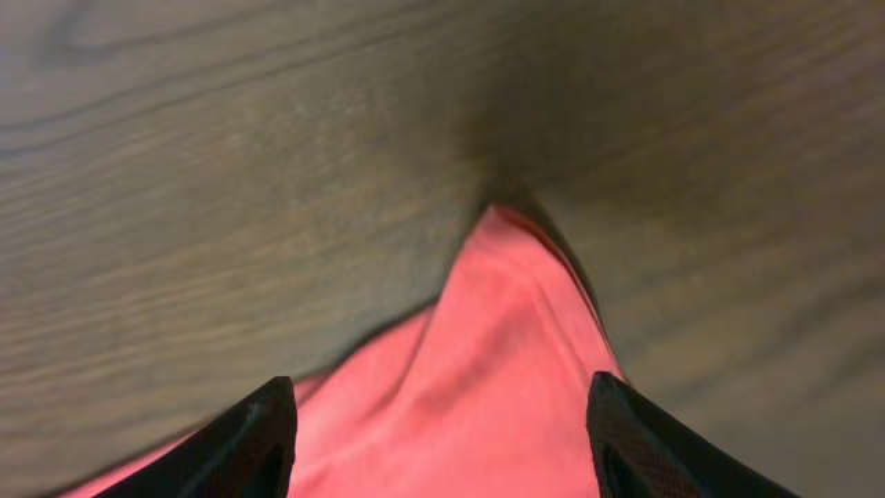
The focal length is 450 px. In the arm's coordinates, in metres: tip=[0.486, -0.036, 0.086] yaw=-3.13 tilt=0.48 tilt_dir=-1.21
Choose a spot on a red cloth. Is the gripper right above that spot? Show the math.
Red cloth: pixel (444, 417)
Where the gripper would land: (478, 335)
Error right in the picture: about -0.014 m
Error up in the picture: about -0.036 m
Picture right, in the arm's axes = (cos(yaw), sin(yaw)) = (cos(-3.13), sin(-3.13)) = (-1.000, -0.012)
Picture up, in the arm's axes = (-sin(yaw), cos(yaw)) = (0.012, -1.000)
Move = error right * picture right + error up * picture up = -0.014 * (-1.000, -0.012) + (-0.036) * (0.012, -1.000) = (0.014, 0.036) m
Target = tip + move = (0.486, -0.036) + (0.014, 0.036) = (0.500, 0.000) m
Length of the move = sqrt(0.014^2 + 0.036^2) = 0.039 m
Lined up (within 0.02 m)? 0.039 >= 0.02, so no
